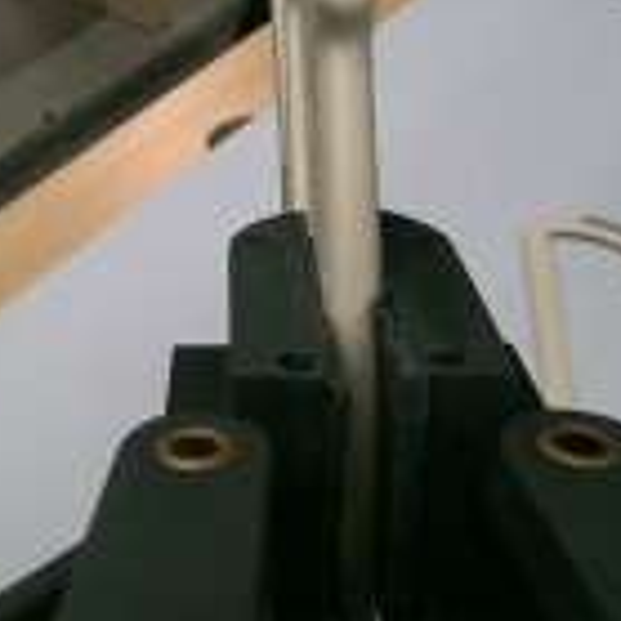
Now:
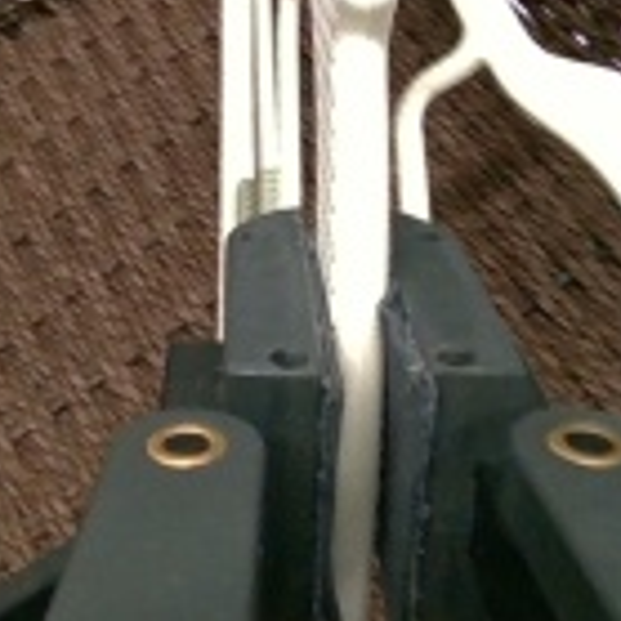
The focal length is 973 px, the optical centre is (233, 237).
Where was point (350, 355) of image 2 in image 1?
moved
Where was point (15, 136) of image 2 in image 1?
out of view
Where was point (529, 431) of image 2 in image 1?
on the gripper
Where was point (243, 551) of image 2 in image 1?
on the gripper
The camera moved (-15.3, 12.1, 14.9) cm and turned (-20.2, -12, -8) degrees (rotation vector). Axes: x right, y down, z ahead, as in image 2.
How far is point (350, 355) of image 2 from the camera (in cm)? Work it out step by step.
In image 1: it moved, so can't triangulate
Depth: about 9.1 cm
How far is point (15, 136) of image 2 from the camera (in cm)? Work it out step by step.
In image 1: out of view, so can't triangulate
Depth: about 30.1 cm
